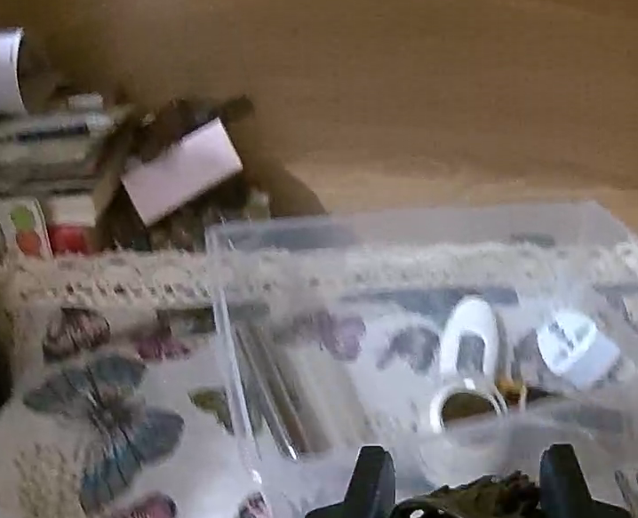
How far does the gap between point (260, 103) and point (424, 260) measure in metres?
0.163

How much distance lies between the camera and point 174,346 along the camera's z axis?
12.09 inches

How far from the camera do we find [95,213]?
0.297 meters

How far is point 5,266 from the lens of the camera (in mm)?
281

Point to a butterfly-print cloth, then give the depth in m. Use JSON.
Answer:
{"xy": [131, 461], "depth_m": 0.240}

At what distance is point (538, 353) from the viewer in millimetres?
314

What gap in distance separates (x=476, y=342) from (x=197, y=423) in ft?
0.517

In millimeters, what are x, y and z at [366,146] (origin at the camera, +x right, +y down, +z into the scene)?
(34, -86, 410)

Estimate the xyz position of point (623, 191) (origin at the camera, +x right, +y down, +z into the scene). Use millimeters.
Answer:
(281, -71, 455)

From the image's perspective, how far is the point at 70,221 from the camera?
0.293 metres

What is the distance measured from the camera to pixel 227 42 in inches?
14.02

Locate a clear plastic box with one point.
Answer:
[237, 329]

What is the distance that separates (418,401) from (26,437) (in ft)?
0.705

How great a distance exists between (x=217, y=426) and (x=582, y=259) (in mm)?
267

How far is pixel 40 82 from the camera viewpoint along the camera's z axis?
317mm

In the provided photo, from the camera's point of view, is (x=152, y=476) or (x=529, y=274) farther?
(x=529, y=274)

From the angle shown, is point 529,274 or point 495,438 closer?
point 495,438

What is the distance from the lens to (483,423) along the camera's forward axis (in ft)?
0.579

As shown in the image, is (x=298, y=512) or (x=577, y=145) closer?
(x=298, y=512)
